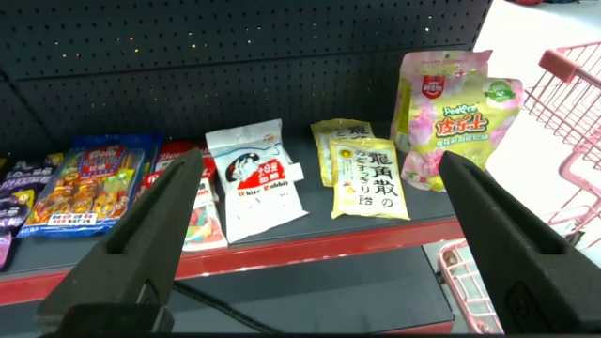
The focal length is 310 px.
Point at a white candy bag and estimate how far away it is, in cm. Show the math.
Pixel: (257, 172)
Endpoints: (223, 186), (297, 170)
Size in pixels = sqrt((297 - 223)**2 + (186 - 170)**2) = 76 px
Actual size ~ 13.2 cm
Depth = focal length * actual size / size in pixels = 310 * 13.2 / 76 = 53.8 cm
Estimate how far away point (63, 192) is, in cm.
52.5
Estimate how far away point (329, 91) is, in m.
0.641
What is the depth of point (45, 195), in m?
0.523
